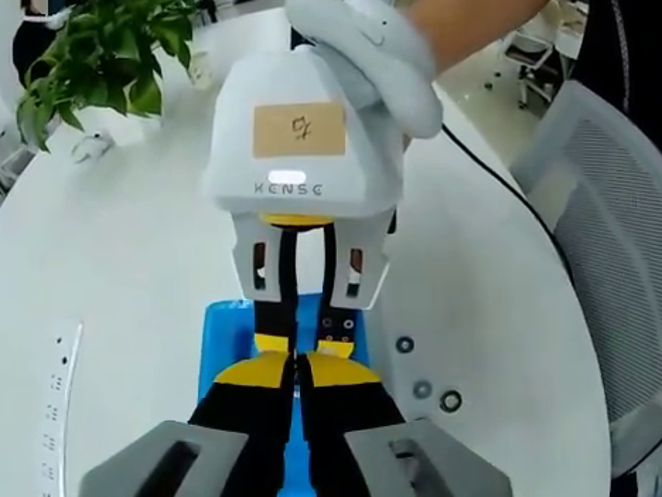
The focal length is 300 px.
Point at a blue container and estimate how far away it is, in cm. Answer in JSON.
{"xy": [227, 344], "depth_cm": 23.3}
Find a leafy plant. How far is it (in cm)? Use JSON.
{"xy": [101, 60], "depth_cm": 35.5}
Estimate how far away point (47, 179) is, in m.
0.563
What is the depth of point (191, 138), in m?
0.505
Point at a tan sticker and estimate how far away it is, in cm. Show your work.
Position in the image: (290, 130)
Edge pixels: (254, 131), (344, 128)
Apparent span = sqrt((344 - 254)^2 + (131 - 128)^2) = 90 px
Actual span: about 2.5 cm
Distance from the camera = focal length * actual span / apparent span = 300 * 2.5 / 90 = 8.3 cm
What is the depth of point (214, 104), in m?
0.580
